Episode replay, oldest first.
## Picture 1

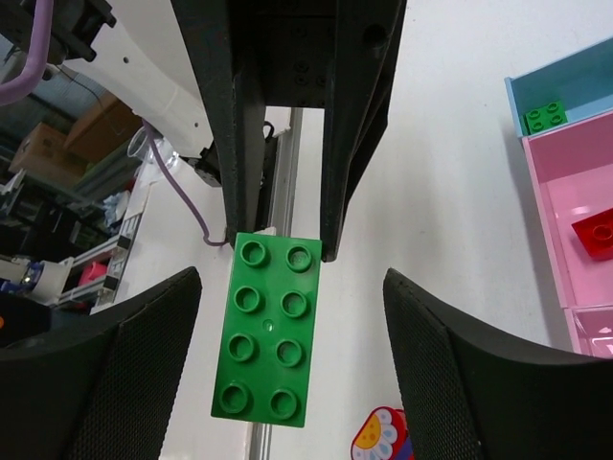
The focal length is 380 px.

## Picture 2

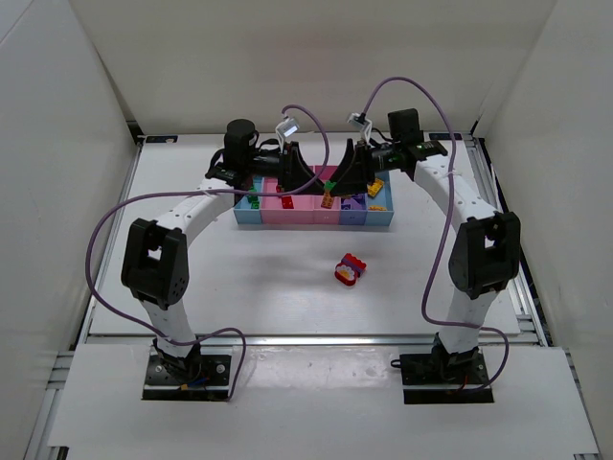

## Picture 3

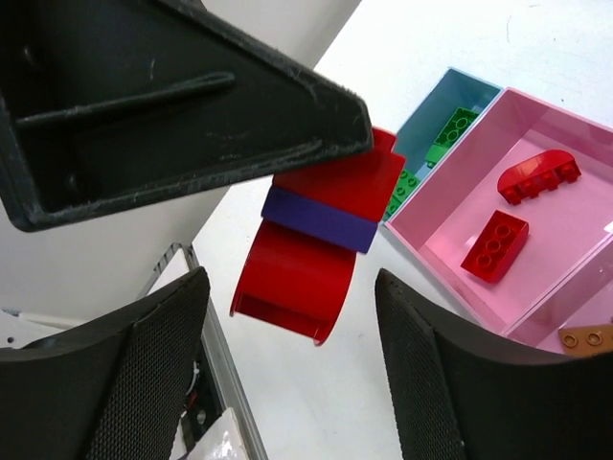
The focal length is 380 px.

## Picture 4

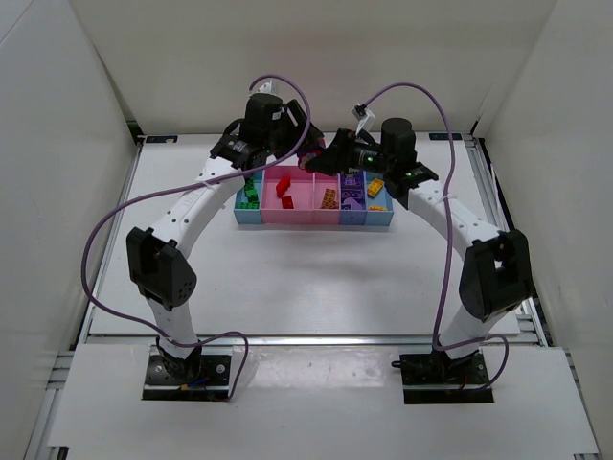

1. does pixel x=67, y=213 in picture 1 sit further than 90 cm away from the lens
Yes
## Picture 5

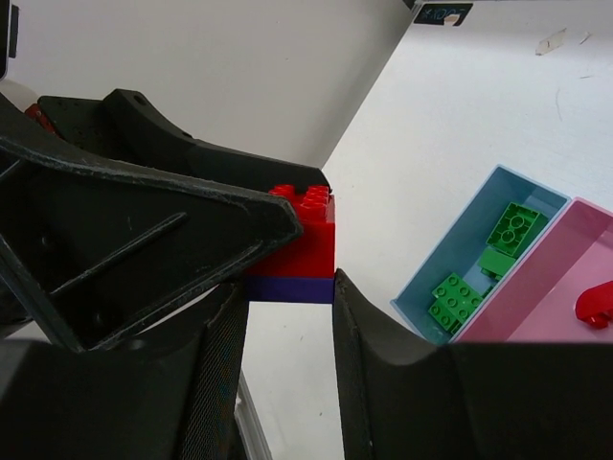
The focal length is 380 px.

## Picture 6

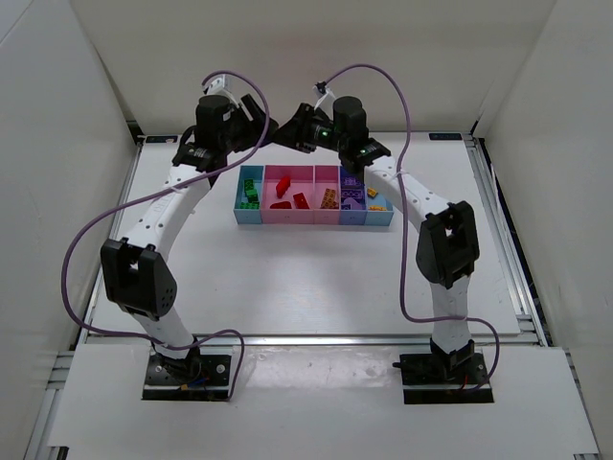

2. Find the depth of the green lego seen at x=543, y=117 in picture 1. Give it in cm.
The camera is 37 cm from the green lego seen at x=543, y=117 in picture 1.
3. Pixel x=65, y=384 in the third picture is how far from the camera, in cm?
Pixel x=65, y=384 in the third picture sits about 6 cm away.
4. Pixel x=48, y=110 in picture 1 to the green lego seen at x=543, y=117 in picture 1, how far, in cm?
About 497 cm.
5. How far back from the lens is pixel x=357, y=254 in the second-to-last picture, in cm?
Roughly 55 cm from the viewpoint.
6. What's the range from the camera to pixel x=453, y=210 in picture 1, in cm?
It's about 41 cm away.
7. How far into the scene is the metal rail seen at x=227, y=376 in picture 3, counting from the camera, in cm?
The depth is 58 cm.
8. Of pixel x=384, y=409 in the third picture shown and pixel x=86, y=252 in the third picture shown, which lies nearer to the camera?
It looks like pixel x=384, y=409 in the third picture shown is nearer.
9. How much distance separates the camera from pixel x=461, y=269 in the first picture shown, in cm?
Close to 38 cm.
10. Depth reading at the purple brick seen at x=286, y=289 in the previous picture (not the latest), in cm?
Roughly 13 cm.
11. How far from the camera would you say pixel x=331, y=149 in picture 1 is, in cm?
Somewhere near 13 cm.
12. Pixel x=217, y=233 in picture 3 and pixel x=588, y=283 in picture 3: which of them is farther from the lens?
Pixel x=217, y=233 in picture 3 is further.
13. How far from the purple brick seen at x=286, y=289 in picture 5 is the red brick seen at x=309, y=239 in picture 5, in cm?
Around 2 cm.
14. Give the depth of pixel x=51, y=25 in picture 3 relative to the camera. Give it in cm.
About 9 cm from the camera.
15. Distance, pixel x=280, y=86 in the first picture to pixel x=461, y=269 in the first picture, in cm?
29 cm
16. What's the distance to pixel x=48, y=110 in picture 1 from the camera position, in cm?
407 cm or so.
